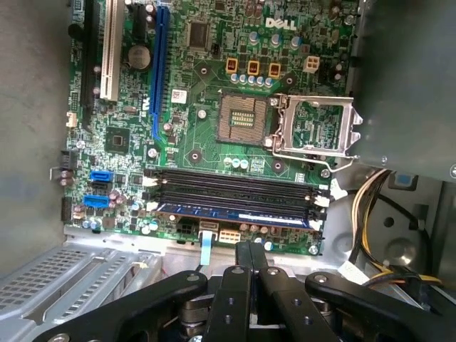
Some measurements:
Could you tell me whether the processor chip at [243, 113] would fit into a gap 2 centimeters wide?
Answer: no
